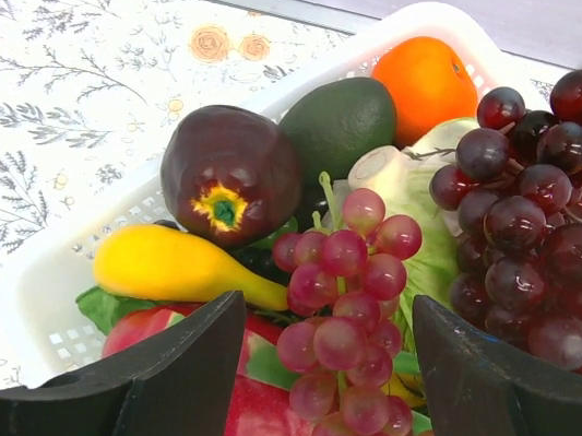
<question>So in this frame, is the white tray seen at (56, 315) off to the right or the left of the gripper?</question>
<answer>Left.</answer>
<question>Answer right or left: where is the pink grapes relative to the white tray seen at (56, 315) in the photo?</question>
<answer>Right.</answer>
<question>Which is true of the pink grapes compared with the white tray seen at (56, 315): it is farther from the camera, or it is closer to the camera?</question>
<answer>Closer.</answer>
